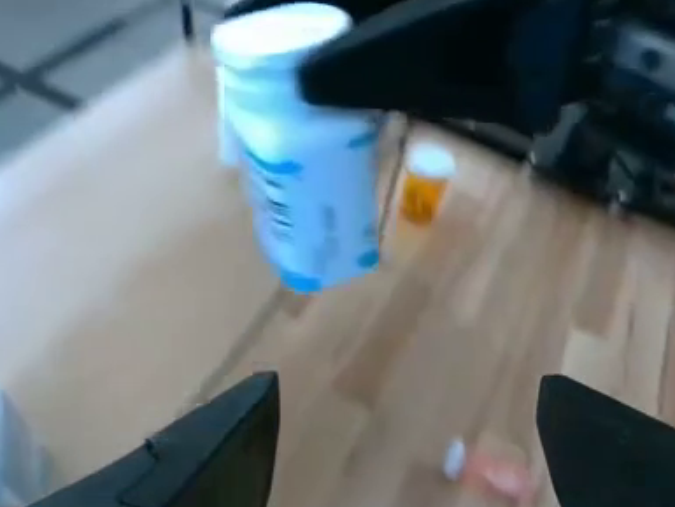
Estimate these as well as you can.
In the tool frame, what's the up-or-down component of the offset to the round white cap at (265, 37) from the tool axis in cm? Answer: Relative to where the jaws point in the wrist view, the round white cap at (265, 37) is 7.0 cm up.
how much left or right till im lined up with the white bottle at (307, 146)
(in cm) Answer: The side-to-side move that centers the gripper on the white bottle at (307, 146) is 2.7 cm left.
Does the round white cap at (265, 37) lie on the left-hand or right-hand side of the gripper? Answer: In the photo, the round white cap at (265, 37) is found to the left of the gripper.
